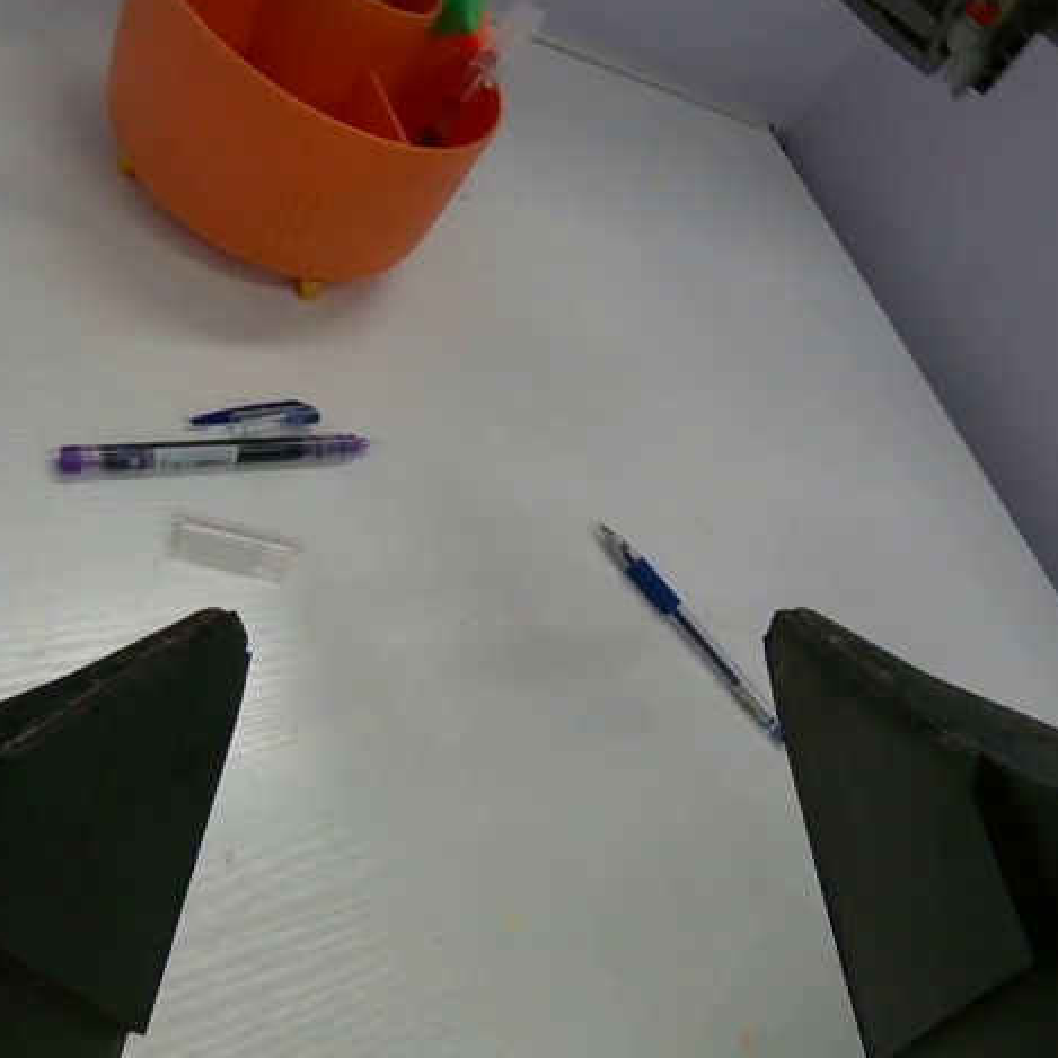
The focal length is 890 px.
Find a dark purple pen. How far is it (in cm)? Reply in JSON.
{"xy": [122, 459], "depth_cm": 29.6}
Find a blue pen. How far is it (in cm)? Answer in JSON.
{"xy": [635, 567], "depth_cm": 41.6}
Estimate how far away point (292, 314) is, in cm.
37.9
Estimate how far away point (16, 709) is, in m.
0.098
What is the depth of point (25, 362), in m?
0.298
